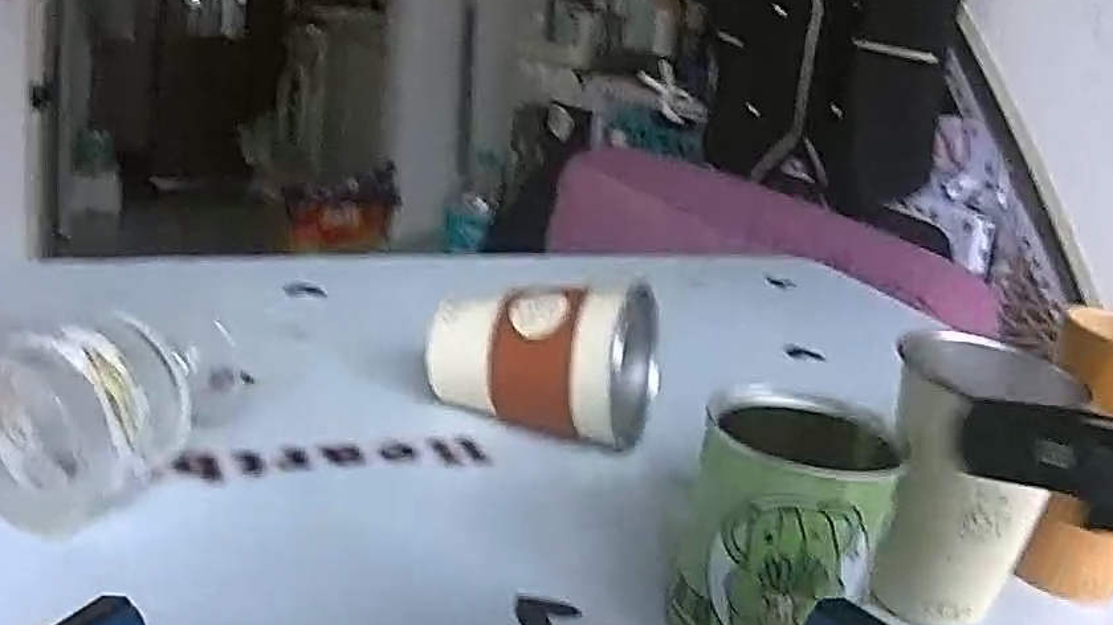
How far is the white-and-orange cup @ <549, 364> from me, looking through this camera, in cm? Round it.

47 centimeters, roughly.

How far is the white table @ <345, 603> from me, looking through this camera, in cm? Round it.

35 centimeters, roughly.

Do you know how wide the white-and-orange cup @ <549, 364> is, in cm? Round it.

That'd be about 7 centimeters.

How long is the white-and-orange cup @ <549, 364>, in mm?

Looks like 118 millimeters.

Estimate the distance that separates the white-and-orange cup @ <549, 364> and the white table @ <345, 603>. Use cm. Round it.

About 17 centimeters apart.

